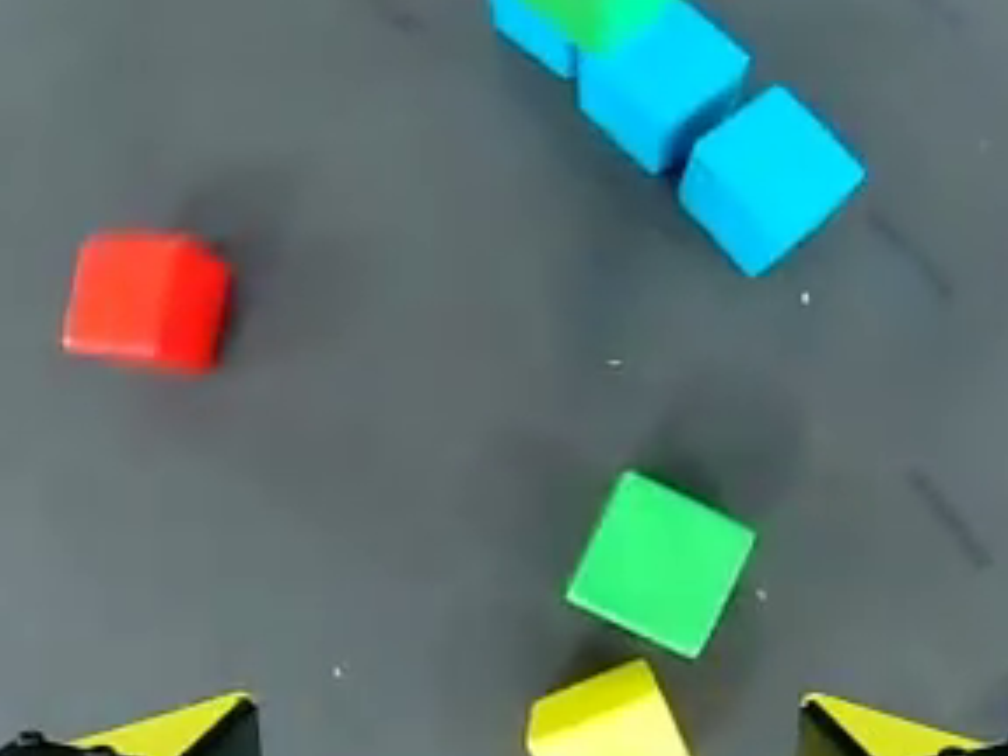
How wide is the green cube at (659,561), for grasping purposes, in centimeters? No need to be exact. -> 3 cm
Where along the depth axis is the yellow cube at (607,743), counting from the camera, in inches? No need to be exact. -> 6 in
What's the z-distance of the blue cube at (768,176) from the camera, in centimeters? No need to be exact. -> 15 cm
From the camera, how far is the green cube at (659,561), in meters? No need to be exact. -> 0.15 m
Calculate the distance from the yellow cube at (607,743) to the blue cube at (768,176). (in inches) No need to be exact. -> 5 in
